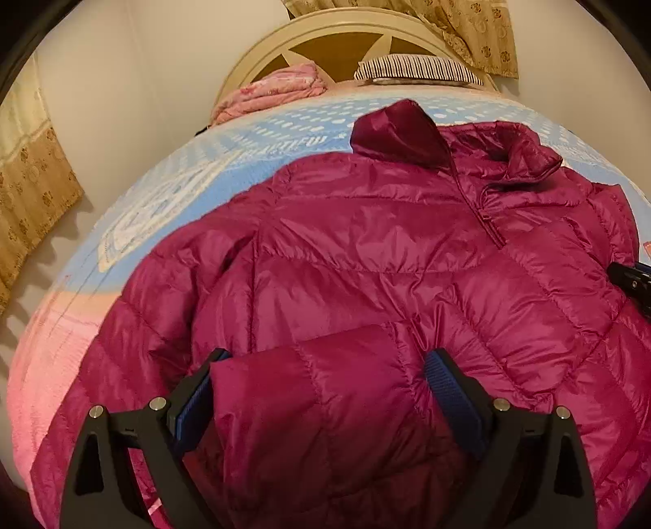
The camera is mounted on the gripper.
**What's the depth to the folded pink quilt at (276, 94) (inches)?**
Around 36 in.

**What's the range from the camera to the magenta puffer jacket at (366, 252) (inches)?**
Around 5 in.

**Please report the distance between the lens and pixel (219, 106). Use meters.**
Around 0.96 m.

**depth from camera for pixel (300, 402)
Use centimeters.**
Somewhere near 8 cm.

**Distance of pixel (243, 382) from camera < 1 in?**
No.

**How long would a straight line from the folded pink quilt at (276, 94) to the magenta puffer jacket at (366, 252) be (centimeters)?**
The distance is about 116 cm.

